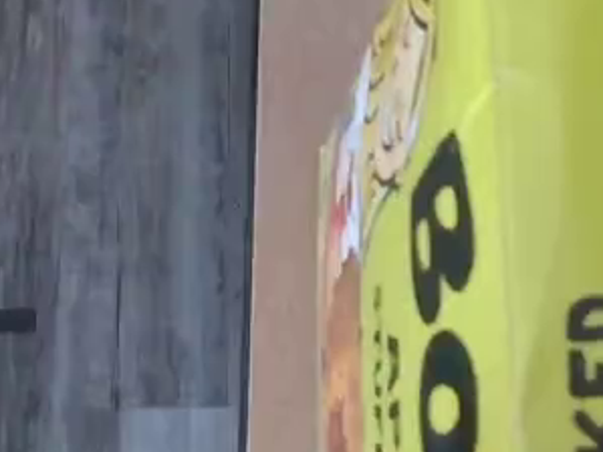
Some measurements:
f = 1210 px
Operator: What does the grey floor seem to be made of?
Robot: It seems to be made of wood or wood-look planks.
Operator: What's the range from the camera to the spot at [297, 249]?
Robot: 28.0 cm
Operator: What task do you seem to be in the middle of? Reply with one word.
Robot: Unclear
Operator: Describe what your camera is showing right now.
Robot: A yellow package with bold black lettering and a cartoon drawing sits on a tan surface, with a grey plank floor visible to the left.
Operator: depth from camera for the spot at [3, 239]
Robot: 100.9 cm
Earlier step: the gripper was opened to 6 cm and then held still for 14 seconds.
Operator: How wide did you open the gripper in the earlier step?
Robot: The gripper was opened to 6 cm.
Operator: Please report the distance between the lens and the tan board at [301, 71].
Robot: 29.1 cm
